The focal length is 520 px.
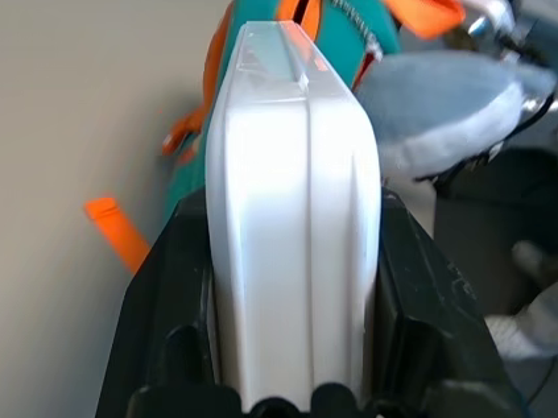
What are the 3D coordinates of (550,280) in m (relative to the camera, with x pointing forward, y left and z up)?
(1.821, -0.918, -0.239)

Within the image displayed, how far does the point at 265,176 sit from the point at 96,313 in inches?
12.22

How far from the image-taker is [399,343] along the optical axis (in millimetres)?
81

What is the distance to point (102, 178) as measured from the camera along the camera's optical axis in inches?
17.40

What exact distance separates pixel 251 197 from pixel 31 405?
287 millimetres

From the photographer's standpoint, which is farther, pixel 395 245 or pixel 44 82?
pixel 44 82

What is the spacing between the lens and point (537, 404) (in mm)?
1551

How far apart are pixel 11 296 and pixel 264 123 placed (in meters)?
0.32

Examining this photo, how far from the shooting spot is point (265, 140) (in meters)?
0.08

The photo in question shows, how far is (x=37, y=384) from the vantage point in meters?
0.31

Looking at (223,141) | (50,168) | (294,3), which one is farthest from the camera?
(50,168)

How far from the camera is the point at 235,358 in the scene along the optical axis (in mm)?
92

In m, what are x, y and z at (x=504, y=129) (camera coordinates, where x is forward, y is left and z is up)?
(0.255, -0.109, 0.039)

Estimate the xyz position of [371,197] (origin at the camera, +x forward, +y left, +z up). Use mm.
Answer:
(88, -15, 2)

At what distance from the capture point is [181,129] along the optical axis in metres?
0.47

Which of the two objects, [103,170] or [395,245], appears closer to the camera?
[395,245]

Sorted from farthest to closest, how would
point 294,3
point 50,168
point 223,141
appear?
1. point 50,168
2. point 294,3
3. point 223,141

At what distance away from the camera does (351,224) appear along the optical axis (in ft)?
0.29

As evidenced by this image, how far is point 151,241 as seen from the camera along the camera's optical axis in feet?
1.36

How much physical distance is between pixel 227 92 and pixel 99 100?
1.492 feet

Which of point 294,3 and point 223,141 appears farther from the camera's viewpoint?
point 294,3

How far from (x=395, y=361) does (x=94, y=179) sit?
399mm
